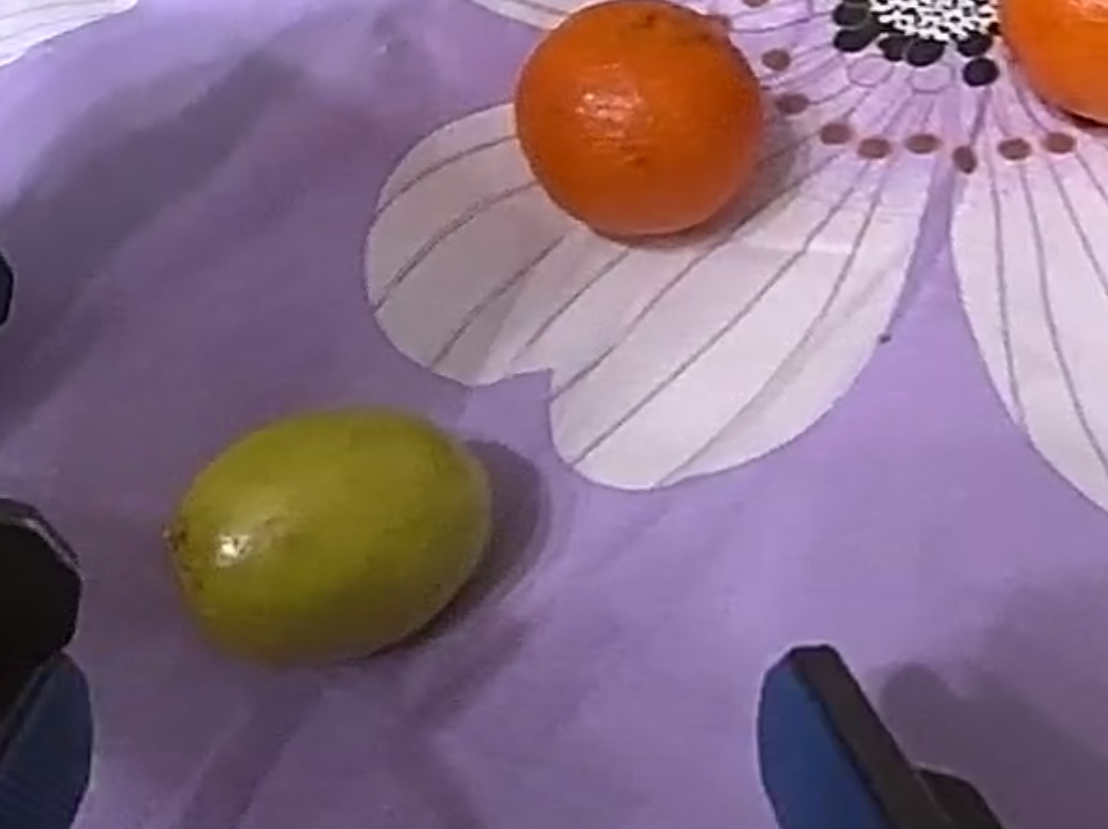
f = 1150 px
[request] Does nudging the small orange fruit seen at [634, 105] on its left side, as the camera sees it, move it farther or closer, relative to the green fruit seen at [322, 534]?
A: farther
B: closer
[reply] A
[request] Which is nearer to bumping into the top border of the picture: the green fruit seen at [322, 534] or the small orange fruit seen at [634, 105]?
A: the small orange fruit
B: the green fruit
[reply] A
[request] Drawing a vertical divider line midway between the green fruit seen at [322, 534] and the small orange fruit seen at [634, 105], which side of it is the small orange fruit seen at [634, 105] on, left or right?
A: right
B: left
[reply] A
